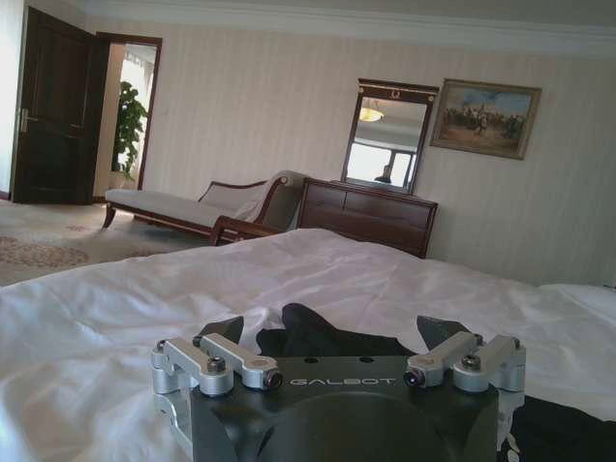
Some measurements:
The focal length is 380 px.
### Is the shirt seen at <318, 334> more remote from the camera than the spot at pixel <256, 171>?
[A] Yes
[B] No
[B]

### I'm trying to figure out how much farther back the spot at pixel <403, 37> is than the spot at pixel <47, 422>. Any idea?
[A] 2.1 meters
[B] 1.5 meters
[C] 1.0 meters
[D] 3.1 meters
[D]

### please estimate depth for the spot at pixel <75, 63>
[A] 1.4 meters
[B] 2.8 meters
[C] 4.0 meters
[D] 2.0 meters
[C]

### What's the camera depth reading for the spot at pixel <28, 252>?
[A] 1.4 meters
[B] 0.8 meters
[C] 4.4 meters
[D] 2.5 meters
[D]

### I'd like to know the distance between the spot at pixel <75, 63> and the shirt seen at <318, 334>.
[A] 1.6 meters
[B] 2.8 meters
[C] 1.0 meters
[D] 4.7 meters
[D]

